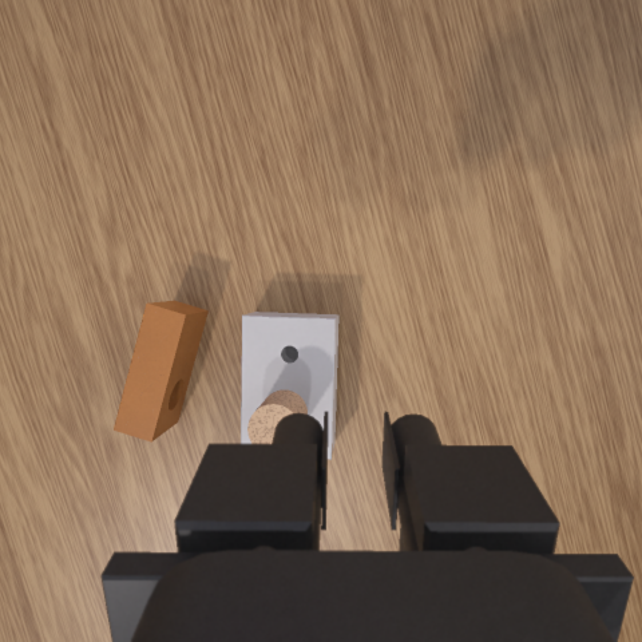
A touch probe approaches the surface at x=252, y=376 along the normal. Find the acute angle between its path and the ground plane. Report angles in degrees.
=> 90
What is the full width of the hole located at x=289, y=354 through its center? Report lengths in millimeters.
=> 9
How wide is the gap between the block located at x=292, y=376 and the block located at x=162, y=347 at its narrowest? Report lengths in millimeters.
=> 26
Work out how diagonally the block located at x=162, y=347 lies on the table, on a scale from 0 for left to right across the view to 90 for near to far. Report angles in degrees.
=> 74
